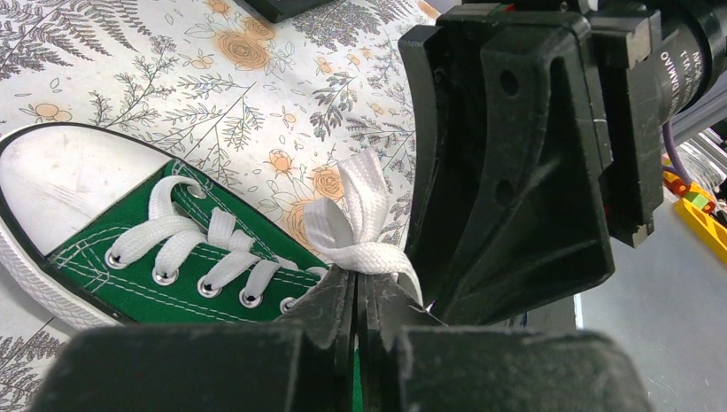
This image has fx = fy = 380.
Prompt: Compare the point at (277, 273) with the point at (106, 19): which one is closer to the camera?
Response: point at (277, 273)

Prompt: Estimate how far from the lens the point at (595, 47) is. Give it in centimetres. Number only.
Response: 9.4

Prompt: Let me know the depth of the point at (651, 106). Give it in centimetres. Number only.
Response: 10.8

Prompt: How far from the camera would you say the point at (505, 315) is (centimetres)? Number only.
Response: 15.0

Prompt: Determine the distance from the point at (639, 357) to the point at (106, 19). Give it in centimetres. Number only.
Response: 52.9

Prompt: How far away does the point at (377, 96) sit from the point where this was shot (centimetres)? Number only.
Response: 38.4

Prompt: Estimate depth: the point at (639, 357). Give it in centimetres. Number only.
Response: 35.4

